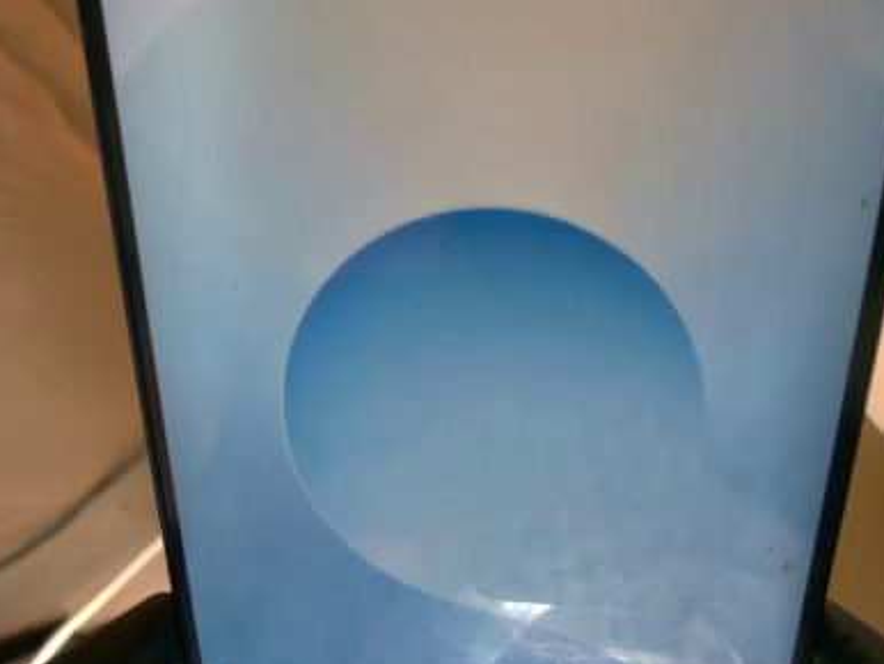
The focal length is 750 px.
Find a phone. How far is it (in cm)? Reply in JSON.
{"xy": [507, 188], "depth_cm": 6.6}
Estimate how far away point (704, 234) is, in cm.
6.7
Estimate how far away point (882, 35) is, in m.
0.061
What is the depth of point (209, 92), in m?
0.063
